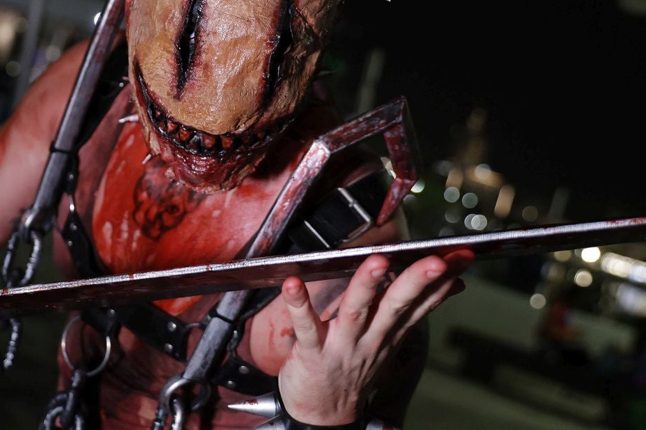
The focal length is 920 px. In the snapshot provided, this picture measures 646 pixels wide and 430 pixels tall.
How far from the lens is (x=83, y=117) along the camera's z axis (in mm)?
1637

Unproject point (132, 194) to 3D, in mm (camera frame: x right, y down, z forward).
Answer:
(-348, -36, 1651)

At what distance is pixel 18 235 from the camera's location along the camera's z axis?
1.60m

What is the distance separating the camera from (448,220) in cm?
1214

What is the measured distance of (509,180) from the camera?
50.8ft

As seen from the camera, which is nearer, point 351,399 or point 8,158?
point 351,399

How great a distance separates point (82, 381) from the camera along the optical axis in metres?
1.47

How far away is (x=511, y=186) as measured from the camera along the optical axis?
1559 centimetres

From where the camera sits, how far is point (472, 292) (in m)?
13.3

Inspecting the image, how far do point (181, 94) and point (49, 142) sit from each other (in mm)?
594

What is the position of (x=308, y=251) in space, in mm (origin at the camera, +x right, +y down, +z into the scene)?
(-22, 53, 1333)

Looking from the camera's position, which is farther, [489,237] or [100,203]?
[100,203]

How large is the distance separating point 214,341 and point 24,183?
0.66m

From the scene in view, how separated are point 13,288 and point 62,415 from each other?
30 cm

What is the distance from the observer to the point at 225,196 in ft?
5.15

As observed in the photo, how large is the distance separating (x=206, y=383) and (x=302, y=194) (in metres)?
0.32

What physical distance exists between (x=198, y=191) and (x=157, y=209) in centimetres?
14

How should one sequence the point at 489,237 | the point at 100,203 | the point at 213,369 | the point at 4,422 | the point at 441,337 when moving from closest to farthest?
1. the point at 489,237
2. the point at 213,369
3. the point at 100,203
4. the point at 4,422
5. the point at 441,337

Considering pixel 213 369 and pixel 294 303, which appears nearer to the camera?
pixel 294 303

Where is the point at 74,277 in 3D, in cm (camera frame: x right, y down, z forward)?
(-47, 12, 170)

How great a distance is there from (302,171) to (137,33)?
1.08 feet

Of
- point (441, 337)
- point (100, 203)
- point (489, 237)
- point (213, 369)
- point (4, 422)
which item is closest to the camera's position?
point (489, 237)

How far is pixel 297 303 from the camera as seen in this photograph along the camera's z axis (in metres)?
1.14
